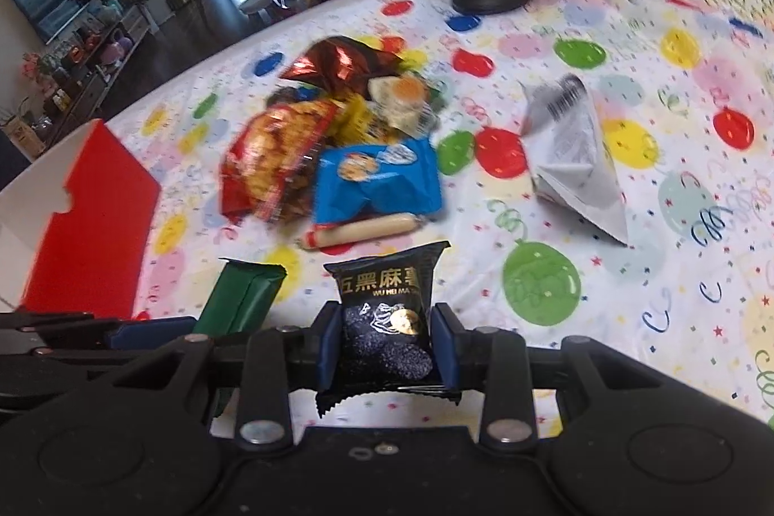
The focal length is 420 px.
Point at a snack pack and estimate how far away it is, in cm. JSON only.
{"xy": [379, 179], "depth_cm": 26.5}
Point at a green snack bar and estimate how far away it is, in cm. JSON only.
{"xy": [244, 291], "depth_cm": 21.5}
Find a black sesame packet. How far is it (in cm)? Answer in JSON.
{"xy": [385, 293], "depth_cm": 14.3}
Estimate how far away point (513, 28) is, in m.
0.379
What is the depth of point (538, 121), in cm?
27.5
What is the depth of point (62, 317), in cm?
16.7
